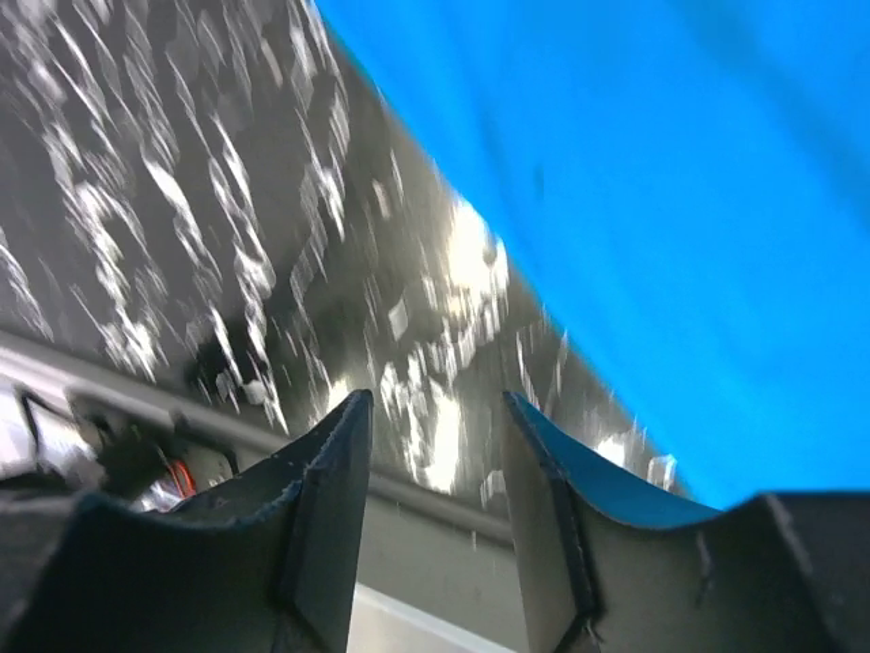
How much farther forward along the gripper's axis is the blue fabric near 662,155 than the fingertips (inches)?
About 4.5 inches, forward only.
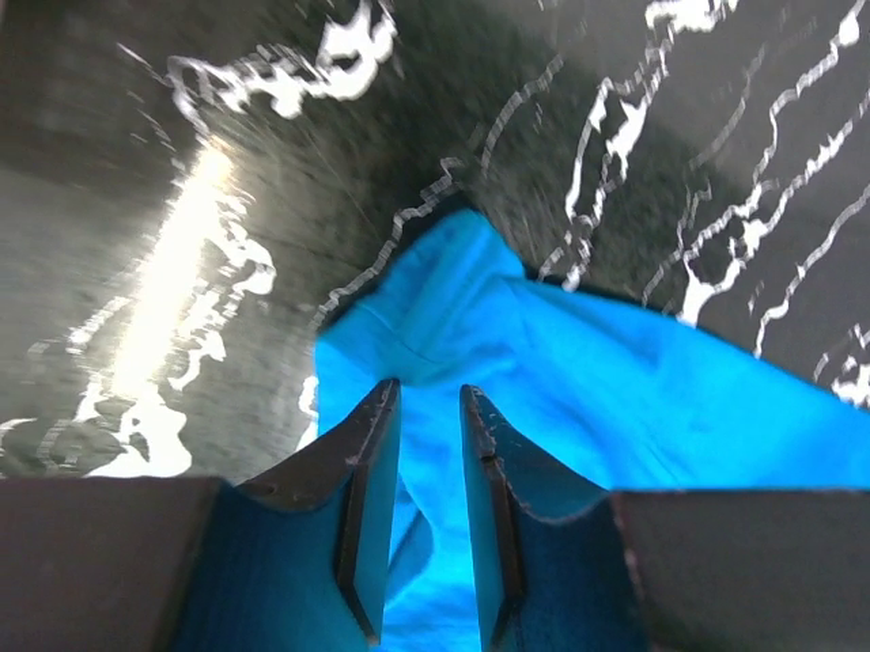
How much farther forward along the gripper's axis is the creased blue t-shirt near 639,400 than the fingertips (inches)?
About 1.3 inches, forward only.
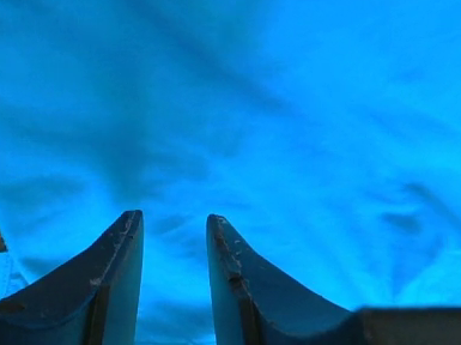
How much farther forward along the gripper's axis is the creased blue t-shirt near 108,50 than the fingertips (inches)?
About 1.3 inches, forward only.
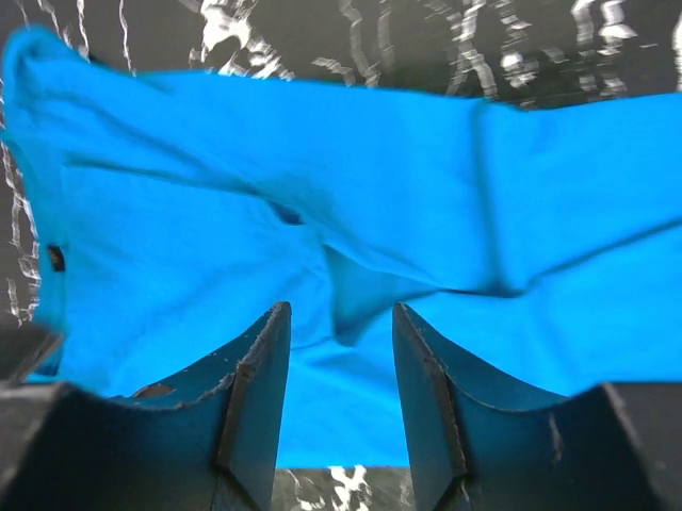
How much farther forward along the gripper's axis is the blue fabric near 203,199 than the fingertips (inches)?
About 4.5 inches, forward only.
